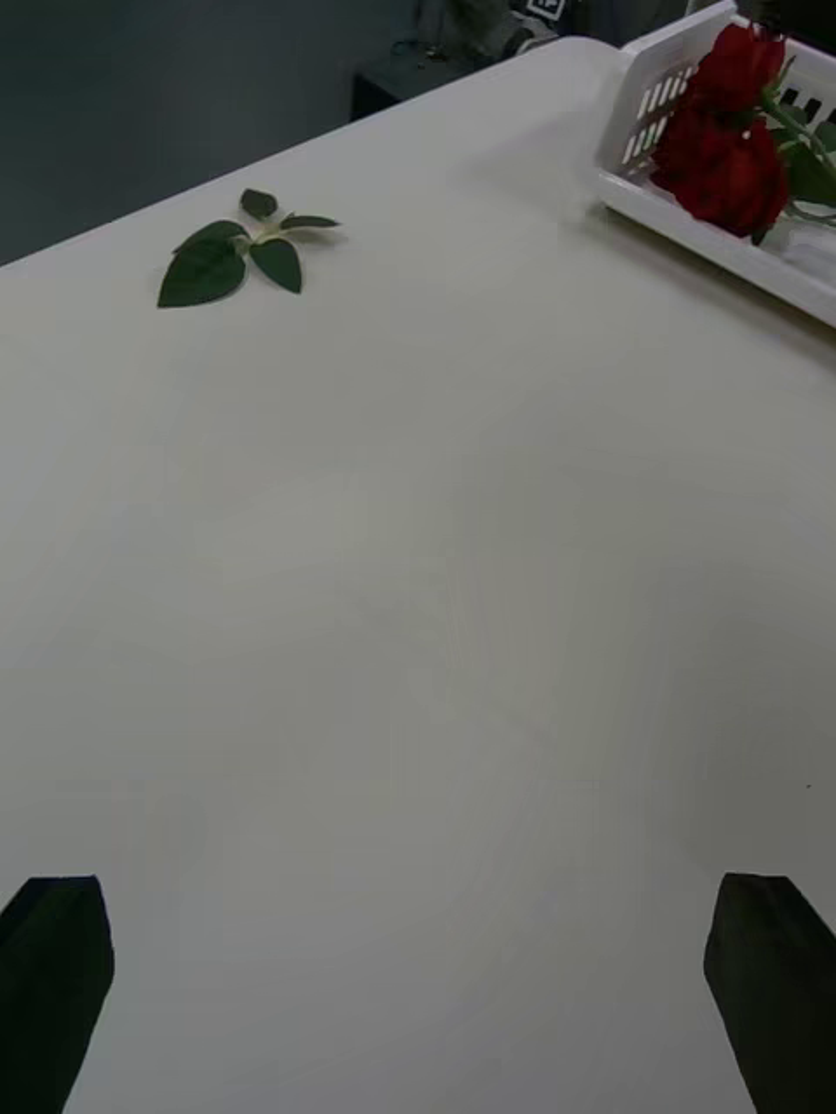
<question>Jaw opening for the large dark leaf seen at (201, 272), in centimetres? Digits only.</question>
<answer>5.4</answer>
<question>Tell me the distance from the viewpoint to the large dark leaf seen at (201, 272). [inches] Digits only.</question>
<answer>18.5</answer>
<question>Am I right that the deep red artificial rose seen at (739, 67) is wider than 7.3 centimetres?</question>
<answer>no</answer>
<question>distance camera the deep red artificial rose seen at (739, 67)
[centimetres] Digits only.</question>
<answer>59.0</answer>
